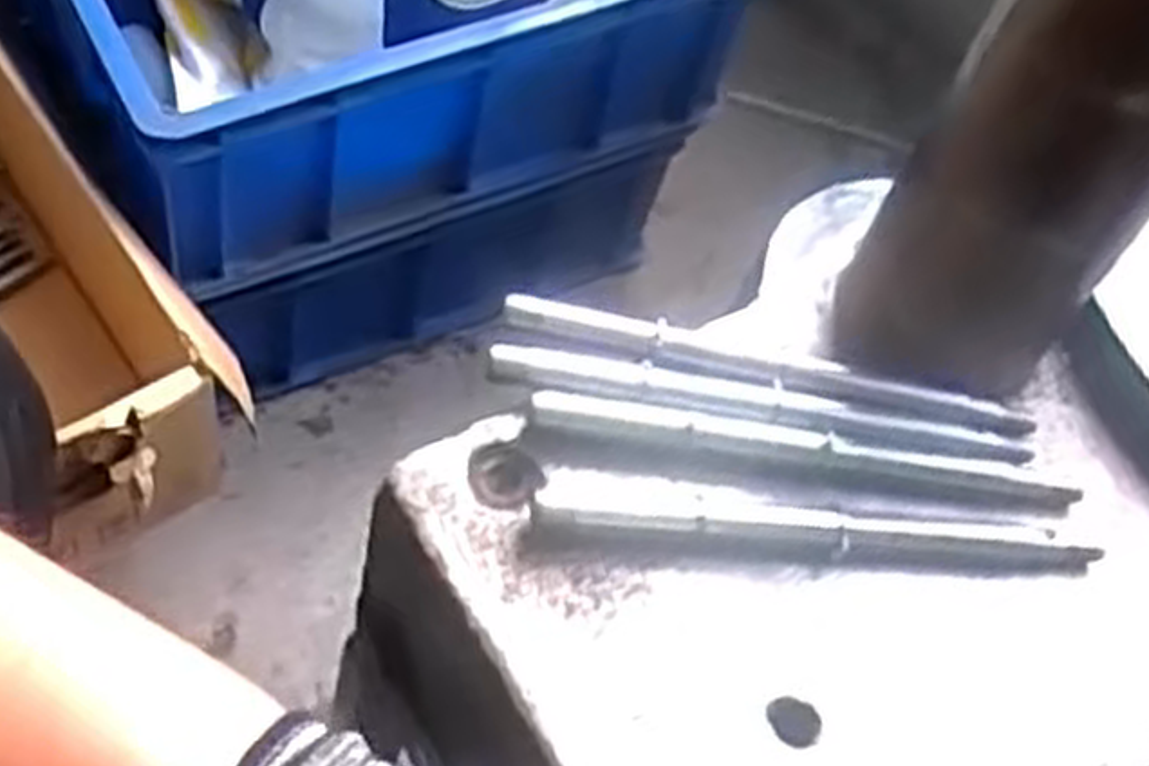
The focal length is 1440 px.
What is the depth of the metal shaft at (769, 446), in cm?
42.5
